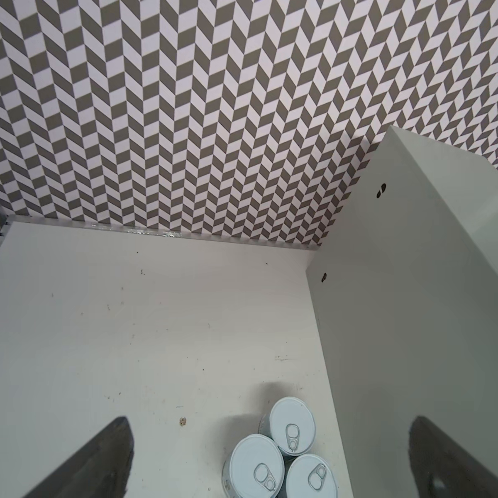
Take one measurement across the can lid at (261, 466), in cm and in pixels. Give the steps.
True size ≈ 7.3 cm
Opposite edges: (229, 466), (284, 466)
Size in pixels = 284 - 229 = 55 px
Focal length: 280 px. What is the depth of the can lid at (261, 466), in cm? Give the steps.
Distance from the camera = focal length × true size / size in pixels = 280 × 7.3 / 55 = 37.2 cm
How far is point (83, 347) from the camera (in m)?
0.45
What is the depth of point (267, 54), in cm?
46.2
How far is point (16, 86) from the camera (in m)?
0.45
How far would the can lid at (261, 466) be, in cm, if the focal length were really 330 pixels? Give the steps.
Distance from the camera = focal length × true size / size in pixels = 330 × 7.3 / 55 = 43.8 cm
